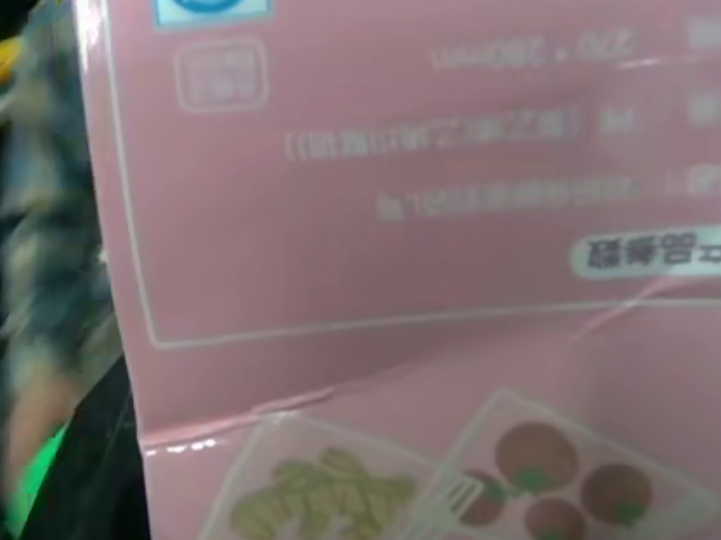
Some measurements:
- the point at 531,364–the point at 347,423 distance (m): 0.016
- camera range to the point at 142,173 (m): 0.056
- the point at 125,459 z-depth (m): 0.064
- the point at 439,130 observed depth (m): 0.055
